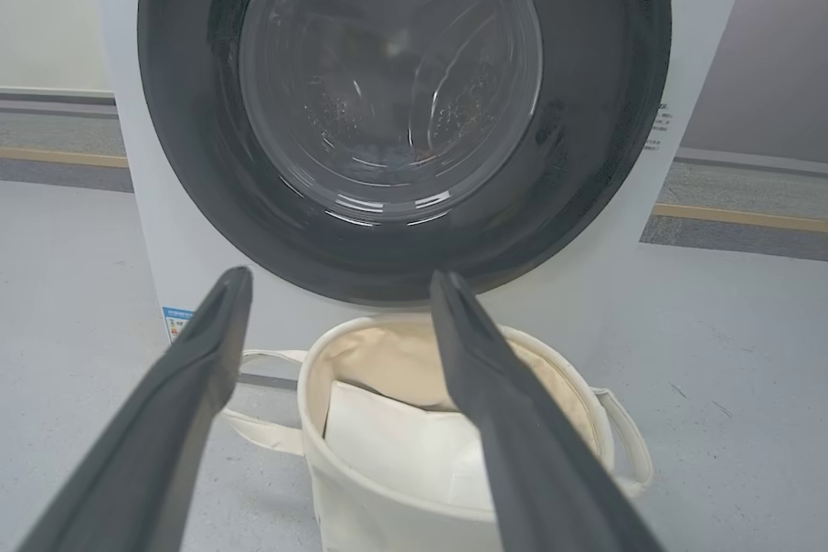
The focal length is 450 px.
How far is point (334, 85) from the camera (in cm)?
48.8
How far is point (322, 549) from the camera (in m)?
0.473
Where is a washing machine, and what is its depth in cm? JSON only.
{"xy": [408, 79], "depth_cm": 47.4}
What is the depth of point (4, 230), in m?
1.156
